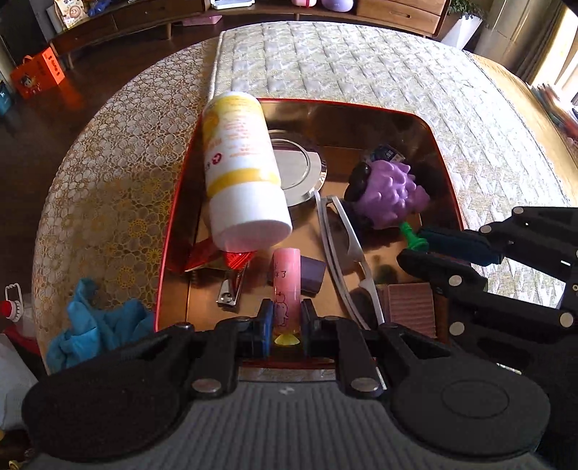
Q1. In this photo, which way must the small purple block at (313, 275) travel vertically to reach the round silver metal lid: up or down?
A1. up

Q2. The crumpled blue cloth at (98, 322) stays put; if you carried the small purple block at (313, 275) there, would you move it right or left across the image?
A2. left

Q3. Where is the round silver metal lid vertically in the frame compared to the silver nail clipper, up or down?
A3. up

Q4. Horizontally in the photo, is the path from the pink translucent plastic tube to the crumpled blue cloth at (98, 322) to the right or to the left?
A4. left

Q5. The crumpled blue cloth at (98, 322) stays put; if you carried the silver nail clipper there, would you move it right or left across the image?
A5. left

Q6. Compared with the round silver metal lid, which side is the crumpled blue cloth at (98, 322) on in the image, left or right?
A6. left

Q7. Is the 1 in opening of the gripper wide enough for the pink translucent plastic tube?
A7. yes

